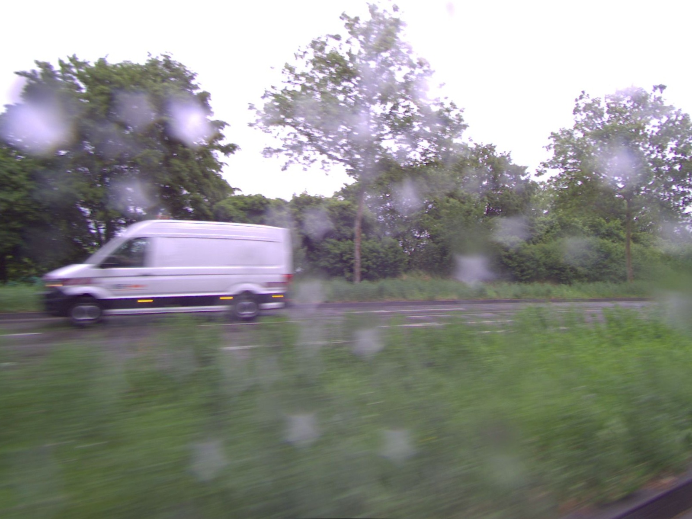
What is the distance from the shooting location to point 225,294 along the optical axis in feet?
36.3

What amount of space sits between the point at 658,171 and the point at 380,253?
51.9 feet

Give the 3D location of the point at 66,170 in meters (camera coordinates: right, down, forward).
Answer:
(-12.59, -3.87, 19.30)

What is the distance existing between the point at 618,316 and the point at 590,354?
7.23 feet

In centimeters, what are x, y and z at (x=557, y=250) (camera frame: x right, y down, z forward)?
(1546, -65, 3109)

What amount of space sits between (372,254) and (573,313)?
1790 cm

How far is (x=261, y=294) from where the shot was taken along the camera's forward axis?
11428 millimetres

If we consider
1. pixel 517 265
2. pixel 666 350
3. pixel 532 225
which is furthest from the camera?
pixel 532 225

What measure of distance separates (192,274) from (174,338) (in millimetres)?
1546

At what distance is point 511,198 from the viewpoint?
36234 mm

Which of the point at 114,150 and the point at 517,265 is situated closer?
the point at 114,150

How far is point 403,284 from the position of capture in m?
16.7

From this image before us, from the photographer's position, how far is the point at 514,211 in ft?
120

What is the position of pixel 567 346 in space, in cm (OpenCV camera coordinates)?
(260, 98, 498)

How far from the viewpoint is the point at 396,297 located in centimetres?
1619

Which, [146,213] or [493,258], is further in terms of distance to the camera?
[493,258]

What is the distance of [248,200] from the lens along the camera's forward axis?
24.0 metres

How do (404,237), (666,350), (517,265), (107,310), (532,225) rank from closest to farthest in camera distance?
1. (666,350)
2. (107,310)
3. (517,265)
4. (404,237)
5. (532,225)

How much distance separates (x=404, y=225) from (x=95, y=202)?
1964 cm

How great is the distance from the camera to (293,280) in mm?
11814

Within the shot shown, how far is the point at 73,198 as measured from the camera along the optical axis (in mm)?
19235

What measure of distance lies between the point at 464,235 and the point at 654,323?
1994 cm
